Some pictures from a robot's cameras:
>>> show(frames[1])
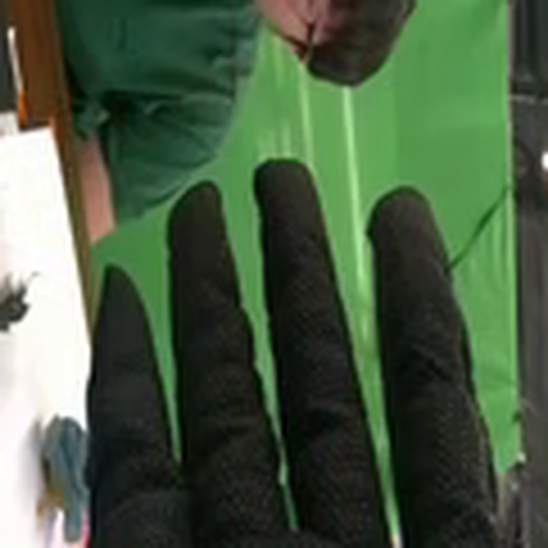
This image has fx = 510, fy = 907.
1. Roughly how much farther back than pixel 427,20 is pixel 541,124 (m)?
1.13 m behind.
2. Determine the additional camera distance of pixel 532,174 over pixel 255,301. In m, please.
Close to 1.22 m.
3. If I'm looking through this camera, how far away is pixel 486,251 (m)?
Approximately 1.57 m.
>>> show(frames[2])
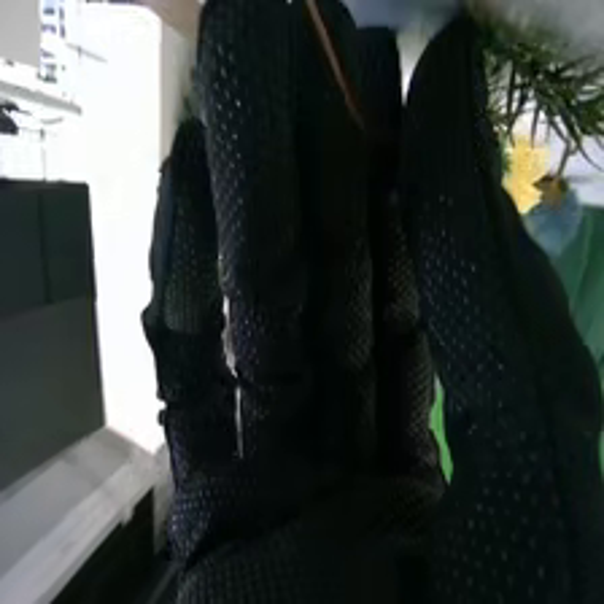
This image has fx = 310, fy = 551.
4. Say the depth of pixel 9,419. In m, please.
Close to 0.61 m.
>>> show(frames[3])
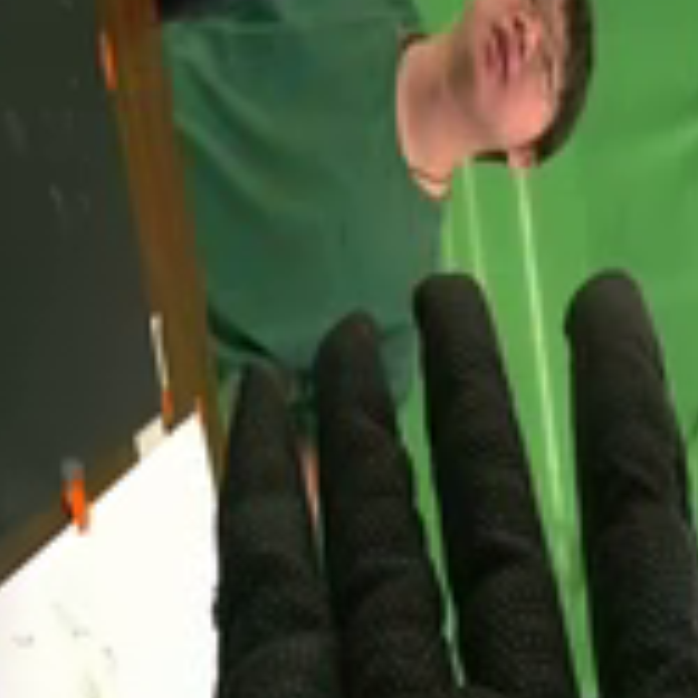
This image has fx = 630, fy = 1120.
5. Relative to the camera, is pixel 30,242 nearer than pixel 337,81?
Yep.
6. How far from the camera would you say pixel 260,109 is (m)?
Maybe 0.94 m.
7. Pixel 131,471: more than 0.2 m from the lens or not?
Yep.
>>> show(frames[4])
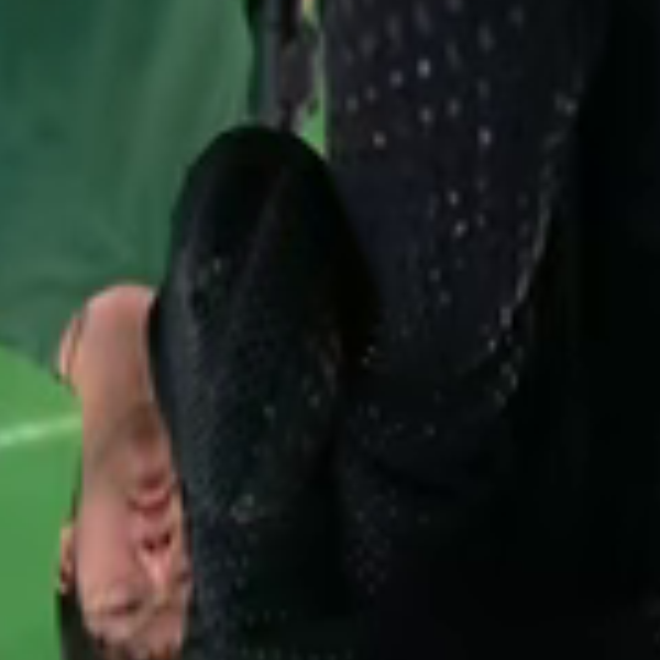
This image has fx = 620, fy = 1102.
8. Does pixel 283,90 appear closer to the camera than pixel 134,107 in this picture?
Yep.
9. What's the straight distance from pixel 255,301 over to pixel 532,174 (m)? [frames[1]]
It's about 1.92 m.
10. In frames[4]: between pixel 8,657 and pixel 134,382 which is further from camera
That's pixel 8,657.
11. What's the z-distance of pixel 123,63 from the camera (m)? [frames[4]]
I'd estimate 0.74 m.
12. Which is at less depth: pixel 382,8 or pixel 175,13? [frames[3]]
Closer: pixel 175,13
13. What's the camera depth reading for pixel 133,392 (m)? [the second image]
I'd say 2.46 m.
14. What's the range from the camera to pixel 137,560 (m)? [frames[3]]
0.33 m.
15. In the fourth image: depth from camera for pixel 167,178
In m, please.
Approximately 0.79 m.
